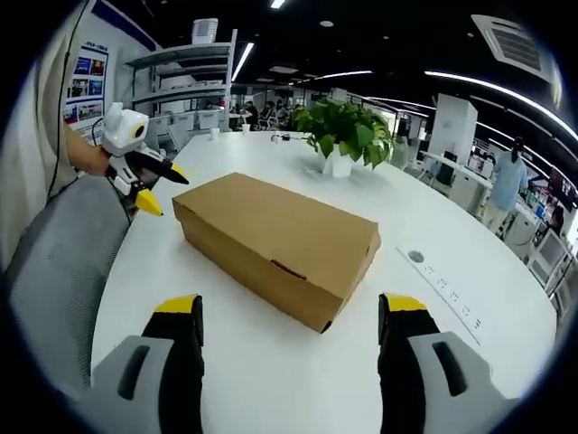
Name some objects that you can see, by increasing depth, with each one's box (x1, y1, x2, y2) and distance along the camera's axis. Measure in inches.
- brown cardboard box: [172, 173, 380, 333]; 7.6 in
- green potted plant: [294, 99, 393, 177]; 22.2 in
- gray mesh chair: [144, 123, 160, 152]; 57.4 in
- gray metal shelf: [129, 85, 228, 104]; 67.1 in
- white storage bin: [149, 114, 171, 136]; 68.0 in
- white storage bin: [173, 111, 196, 130]; 75.2 in
- white storage bin: [197, 109, 222, 129]; 77.7 in
- gray metal shelf: [156, 63, 228, 79]; 100.7 in

